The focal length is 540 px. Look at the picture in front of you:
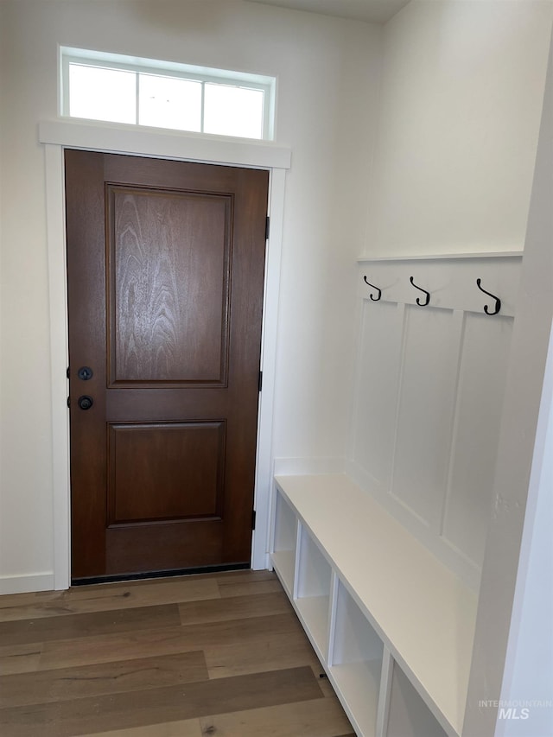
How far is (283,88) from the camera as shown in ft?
8.02

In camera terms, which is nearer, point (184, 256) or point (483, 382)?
point (483, 382)

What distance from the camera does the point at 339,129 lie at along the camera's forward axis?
2539 millimetres

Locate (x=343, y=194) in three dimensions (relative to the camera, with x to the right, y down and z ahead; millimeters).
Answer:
(323, -836, 2600)

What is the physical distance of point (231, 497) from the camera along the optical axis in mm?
2711

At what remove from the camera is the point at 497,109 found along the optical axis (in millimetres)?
1735

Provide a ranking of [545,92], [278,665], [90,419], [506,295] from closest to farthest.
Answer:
[545,92], [506,295], [278,665], [90,419]

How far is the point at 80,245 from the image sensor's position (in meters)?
2.34

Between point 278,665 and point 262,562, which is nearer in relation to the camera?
point 278,665

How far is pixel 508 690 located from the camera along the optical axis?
110cm

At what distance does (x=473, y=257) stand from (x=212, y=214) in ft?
4.01

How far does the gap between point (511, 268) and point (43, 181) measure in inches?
73.1

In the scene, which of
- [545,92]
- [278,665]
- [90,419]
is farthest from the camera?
[90,419]

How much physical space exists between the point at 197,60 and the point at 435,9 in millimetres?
989

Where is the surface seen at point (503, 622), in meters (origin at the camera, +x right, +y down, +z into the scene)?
(0.46, 0.52, 1.10)

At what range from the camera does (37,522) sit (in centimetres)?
248

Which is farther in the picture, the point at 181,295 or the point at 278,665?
the point at 181,295

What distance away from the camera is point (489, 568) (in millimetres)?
1152

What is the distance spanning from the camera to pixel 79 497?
2514 millimetres

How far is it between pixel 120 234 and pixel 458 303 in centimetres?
146

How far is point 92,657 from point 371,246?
2.12 meters

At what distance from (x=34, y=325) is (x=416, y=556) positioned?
6.03ft

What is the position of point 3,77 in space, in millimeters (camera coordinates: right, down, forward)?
(-1092, -1163, 2156)
